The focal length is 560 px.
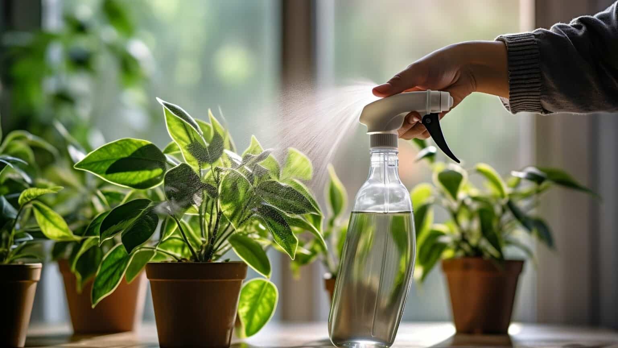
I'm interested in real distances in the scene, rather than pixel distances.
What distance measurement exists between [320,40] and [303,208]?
753 mm

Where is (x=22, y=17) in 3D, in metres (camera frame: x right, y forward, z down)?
(-0.77, 1.50, -0.42)

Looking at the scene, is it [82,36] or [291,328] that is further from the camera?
[82,36]

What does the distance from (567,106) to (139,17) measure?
3.72ft

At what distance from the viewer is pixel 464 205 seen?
0.99 meters

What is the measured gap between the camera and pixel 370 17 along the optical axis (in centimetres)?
135

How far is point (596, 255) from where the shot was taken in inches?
47.6

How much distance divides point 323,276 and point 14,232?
24.9 inches

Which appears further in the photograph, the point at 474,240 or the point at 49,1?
the point at 49,1

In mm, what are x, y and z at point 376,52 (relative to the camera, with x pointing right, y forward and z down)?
(161, 1339, -290)

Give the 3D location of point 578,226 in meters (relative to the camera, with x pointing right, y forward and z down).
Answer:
(0.58, 1.21, 0.11)

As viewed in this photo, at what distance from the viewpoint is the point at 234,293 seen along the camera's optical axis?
711mm

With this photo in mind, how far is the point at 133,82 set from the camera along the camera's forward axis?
1408mm

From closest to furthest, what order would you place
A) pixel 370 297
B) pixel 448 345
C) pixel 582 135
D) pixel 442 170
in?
pixel 370 297 < pixel 448 345 < pixel 442 170 < pixel 582 135

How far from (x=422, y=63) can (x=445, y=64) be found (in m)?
0.04

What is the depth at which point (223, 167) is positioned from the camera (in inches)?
27.6

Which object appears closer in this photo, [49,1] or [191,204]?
[191,204]

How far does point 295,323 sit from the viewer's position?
1.22 metres

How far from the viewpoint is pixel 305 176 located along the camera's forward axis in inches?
30.3

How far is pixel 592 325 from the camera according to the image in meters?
1.19

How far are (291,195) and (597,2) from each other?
3.03 ft

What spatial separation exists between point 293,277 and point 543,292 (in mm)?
553

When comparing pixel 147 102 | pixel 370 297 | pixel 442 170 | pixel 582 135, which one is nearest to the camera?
pixel 370 297
